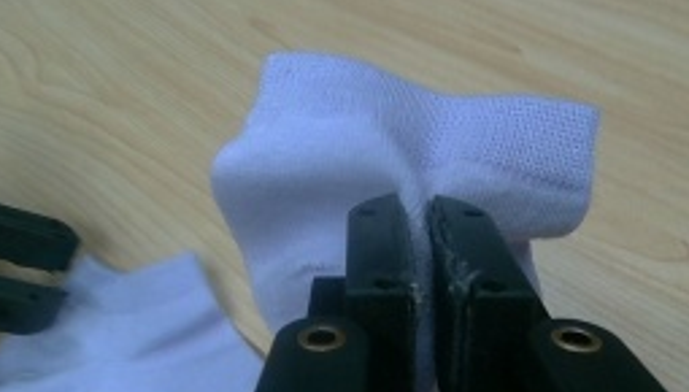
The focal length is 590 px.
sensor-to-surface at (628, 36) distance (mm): 291
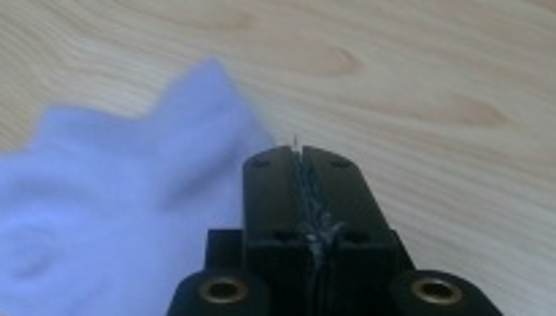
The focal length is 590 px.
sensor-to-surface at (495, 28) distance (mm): 212
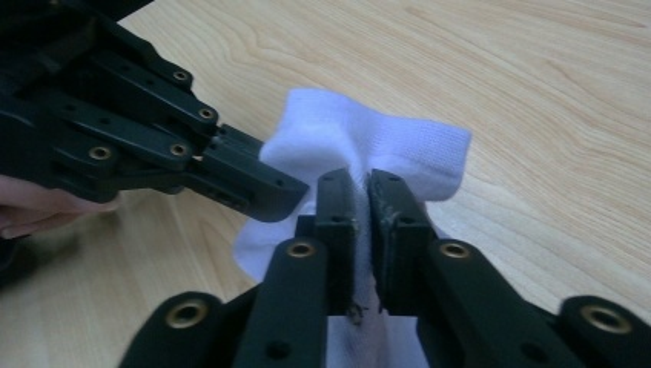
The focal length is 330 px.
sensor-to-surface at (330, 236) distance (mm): 74
